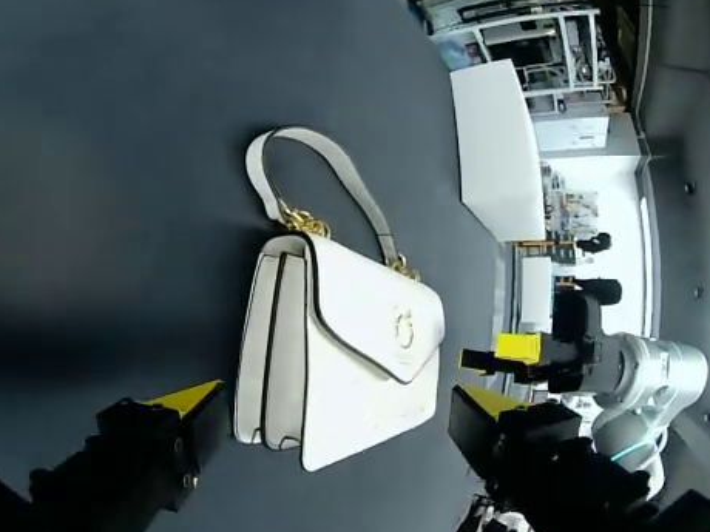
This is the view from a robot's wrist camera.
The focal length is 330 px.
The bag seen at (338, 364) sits 18.9 centimetres from the camera.
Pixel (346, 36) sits 30.5 centimetres from the camera.
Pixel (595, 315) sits 28.8 centimetres from the camera.
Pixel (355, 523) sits 29.4 centimetres from the camera.
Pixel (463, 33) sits 257.5 centimetres from the camera.
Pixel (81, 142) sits 11.3 centimetres from the camera.
